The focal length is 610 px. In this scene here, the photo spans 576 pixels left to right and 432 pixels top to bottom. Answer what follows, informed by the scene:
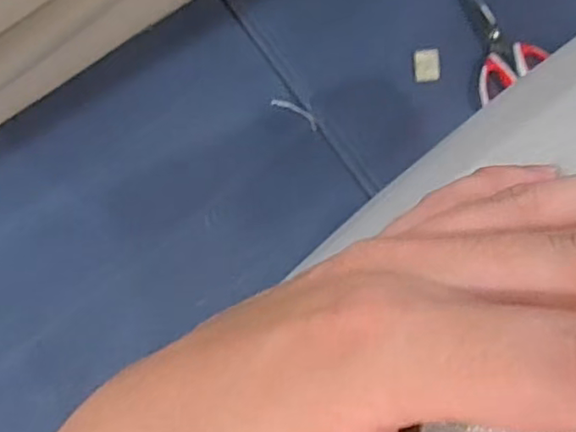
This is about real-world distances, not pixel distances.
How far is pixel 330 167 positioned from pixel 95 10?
0.988 feet

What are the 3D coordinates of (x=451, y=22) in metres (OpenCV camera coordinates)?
(0.186, -0.220, 0.681)

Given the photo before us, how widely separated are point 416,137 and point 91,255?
38.9 cm

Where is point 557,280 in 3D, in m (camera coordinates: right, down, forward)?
(0.058, 0.014, 0.131)

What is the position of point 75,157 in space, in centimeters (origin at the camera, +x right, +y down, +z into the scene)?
(-24.7, -6.9, 70.8)

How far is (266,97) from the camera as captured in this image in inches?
27.66

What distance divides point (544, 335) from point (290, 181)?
58.6 centimetres

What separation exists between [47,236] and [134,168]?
126mm

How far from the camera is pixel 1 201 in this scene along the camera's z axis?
70.8cm

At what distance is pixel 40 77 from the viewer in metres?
0.671

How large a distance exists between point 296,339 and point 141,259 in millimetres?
583

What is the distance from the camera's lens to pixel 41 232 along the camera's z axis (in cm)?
70.4

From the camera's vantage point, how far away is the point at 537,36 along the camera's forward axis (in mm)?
702

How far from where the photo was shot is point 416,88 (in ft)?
2.214

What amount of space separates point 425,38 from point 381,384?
619 millimetres

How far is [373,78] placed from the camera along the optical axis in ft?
2.251

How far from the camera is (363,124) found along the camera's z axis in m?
0.680

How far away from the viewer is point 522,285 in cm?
13.4
